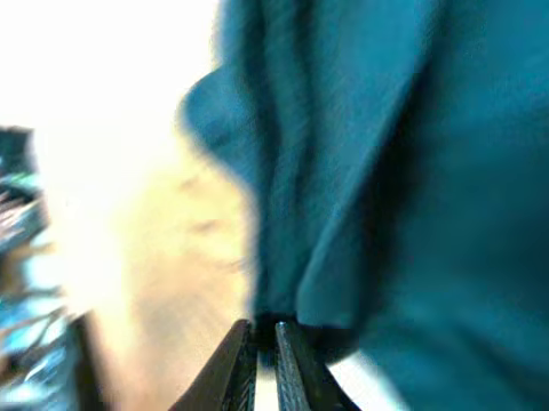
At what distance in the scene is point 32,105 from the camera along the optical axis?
0.592m

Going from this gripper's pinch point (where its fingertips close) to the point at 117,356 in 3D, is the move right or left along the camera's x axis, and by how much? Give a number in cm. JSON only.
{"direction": "left", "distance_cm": 12.6}

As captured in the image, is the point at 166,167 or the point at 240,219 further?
the point at 166,167

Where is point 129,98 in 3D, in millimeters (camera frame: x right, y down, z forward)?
(-126, -93, 318)

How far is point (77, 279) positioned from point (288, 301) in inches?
12.53

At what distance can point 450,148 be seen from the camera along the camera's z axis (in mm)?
120

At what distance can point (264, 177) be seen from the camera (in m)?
0.168

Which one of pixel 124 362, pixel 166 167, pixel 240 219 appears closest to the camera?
pixel 240 219

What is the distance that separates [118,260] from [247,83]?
0.212m

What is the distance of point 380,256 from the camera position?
0.443 ft

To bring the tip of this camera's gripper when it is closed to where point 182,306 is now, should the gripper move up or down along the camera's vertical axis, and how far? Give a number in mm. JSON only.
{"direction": "down", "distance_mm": 29}

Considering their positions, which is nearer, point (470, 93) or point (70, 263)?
point (470, 93)

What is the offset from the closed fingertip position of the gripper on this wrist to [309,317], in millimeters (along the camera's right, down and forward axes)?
(17, 11, 56)

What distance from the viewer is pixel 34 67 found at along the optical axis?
1.834 ft

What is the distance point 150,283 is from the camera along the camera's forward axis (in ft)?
0.873

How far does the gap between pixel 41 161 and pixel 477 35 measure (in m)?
0.605

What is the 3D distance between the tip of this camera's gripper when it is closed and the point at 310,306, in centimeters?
5.9

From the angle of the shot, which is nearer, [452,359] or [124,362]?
[452,359]

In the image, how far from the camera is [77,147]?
42.2 cm

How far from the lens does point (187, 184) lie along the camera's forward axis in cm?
23.9

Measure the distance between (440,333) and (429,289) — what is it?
0.047 ft

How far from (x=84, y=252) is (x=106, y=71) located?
0.187 meters

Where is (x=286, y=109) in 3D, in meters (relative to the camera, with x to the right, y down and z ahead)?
(0.005, -0.043, 0.164)

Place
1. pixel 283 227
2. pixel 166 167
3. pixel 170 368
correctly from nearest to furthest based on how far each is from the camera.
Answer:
pixel 283 227
pixel 170 368
pixel 166 167

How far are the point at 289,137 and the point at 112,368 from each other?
262 millimetres

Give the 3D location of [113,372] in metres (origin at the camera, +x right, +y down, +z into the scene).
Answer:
(-0.134, 0.139, 0.304)

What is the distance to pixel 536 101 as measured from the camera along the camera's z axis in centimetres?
10.3
